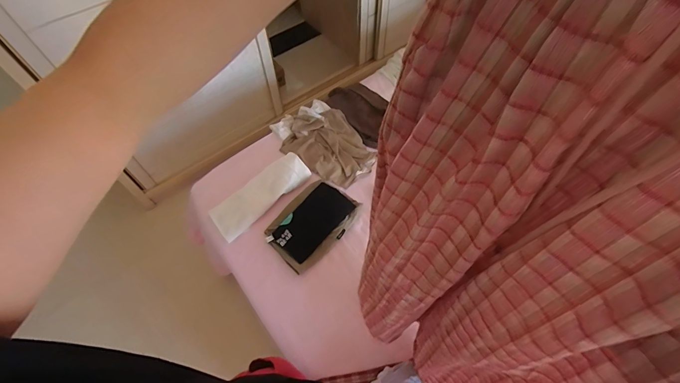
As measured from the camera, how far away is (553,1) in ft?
0.703

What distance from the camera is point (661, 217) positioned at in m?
0.210

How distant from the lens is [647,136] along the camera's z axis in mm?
213

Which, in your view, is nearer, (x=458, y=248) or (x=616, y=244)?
(x=616, y=244)

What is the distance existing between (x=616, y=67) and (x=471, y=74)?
0.099m

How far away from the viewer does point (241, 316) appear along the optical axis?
52.44 inches

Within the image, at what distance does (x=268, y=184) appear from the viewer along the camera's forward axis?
3.646ft

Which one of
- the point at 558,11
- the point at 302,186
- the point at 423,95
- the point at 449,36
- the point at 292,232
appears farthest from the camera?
the point at 302,186

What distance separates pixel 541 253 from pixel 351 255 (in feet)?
2.336

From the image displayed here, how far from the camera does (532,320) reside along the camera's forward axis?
32.3cm

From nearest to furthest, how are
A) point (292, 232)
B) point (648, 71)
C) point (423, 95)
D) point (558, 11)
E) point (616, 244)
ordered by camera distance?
point (648, 71) → point (558, 11) → point (616, 244) → point (423, 95) → point (292, 232)

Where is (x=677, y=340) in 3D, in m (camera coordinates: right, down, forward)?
(0.239, 0.105, 0.240)

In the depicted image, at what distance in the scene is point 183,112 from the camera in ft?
4.879

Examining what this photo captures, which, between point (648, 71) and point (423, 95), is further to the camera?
point (423, 95)

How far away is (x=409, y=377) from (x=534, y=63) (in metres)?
0.738

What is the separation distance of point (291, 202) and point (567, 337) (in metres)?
0.876

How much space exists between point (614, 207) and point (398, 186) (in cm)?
20.7

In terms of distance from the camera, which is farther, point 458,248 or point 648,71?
point 458,248

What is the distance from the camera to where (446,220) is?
375 mm

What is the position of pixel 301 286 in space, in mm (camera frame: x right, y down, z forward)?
(-110, 268, 960)

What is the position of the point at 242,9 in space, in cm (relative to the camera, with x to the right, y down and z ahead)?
(-6.6, -12.3, 22.8)

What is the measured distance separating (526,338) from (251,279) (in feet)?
2.586

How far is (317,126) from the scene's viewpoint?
1.269 m
